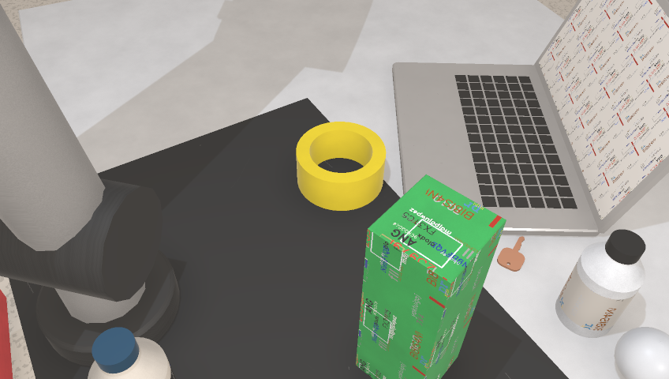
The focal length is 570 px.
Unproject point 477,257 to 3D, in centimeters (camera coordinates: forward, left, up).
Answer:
(39.5, -9.9, -4.7)

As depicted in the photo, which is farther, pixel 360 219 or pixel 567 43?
pixel 567 43

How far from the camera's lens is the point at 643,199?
27.78 inches

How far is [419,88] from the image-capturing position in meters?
0.83

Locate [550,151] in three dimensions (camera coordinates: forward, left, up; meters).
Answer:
(0.743, -0.280, 0.049)

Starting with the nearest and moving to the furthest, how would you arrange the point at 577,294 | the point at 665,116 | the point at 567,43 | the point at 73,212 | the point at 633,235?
1. the point at 73,212
2. the point at 633,235
3. the point at 577,294
4. the point at 665,116
5. the point at 567,43

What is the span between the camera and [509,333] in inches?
22.68

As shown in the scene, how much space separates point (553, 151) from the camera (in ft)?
2.44

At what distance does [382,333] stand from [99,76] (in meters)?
0.63

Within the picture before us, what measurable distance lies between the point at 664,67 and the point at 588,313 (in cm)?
27.9

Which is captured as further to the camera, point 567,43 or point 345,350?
point 567,43

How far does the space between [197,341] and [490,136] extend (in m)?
0.45

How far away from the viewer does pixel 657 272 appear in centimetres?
63.0

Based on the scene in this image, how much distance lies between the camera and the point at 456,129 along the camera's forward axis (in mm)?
772

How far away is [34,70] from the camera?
1.191 ft

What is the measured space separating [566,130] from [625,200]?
0.533 feet

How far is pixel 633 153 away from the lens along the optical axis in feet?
2.06
